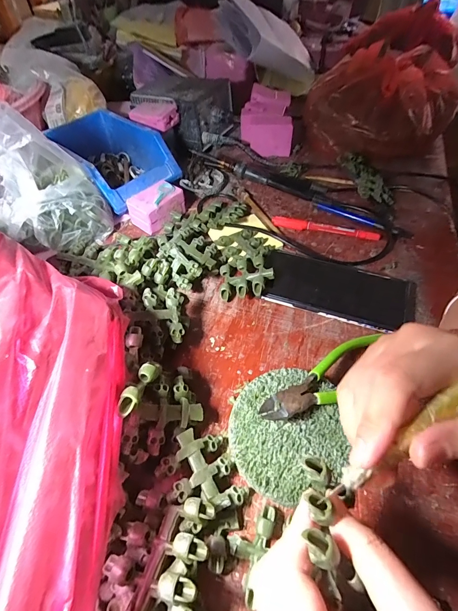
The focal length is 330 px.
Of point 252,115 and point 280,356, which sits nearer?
point 280,356

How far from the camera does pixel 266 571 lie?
0.17 m

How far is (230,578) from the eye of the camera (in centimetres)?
22.2

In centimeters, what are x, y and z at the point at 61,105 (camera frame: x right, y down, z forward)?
(-26.7, -31.9, 51.9)

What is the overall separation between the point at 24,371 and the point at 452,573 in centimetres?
30.8

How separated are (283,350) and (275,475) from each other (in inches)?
4.77

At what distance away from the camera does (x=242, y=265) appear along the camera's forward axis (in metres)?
0.38

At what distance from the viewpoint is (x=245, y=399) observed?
0.917 feet

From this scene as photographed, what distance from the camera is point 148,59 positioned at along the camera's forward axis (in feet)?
2.10

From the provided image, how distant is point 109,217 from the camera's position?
438 mm

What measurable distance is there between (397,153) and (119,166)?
1.454 ft

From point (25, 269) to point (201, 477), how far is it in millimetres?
199

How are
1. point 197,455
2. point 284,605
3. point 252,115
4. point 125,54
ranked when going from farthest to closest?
1. point 125,54
2. point 252,115
3. point 197,455
4. point 284,605

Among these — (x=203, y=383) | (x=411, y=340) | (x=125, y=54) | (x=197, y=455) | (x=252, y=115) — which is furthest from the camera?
(x=125, y=54)

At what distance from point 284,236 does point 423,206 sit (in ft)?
0.69

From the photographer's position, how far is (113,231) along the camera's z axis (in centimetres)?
45.5

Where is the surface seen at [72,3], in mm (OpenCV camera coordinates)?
(-343, -663, 716)

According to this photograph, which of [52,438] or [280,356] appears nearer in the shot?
[52,438]

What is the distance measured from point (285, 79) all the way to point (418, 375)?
0.75 metres

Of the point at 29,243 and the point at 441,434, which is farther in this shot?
the point at 29,243

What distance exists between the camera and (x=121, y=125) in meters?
0.51

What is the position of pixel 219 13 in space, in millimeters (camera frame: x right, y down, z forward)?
(-18, -566, 630)

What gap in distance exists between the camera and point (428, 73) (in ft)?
1.70
